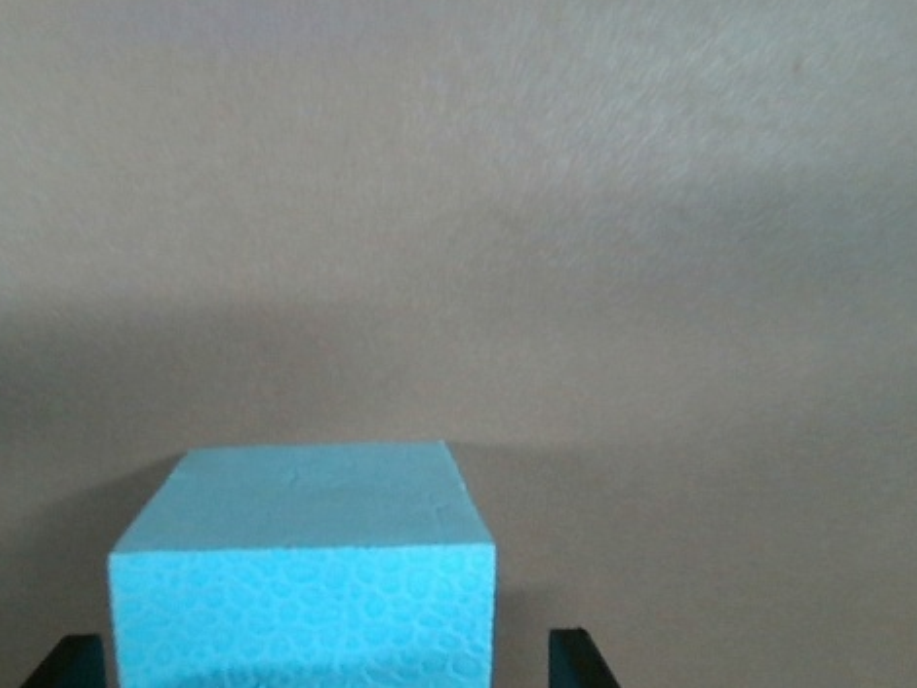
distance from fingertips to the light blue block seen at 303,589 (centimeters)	5.6
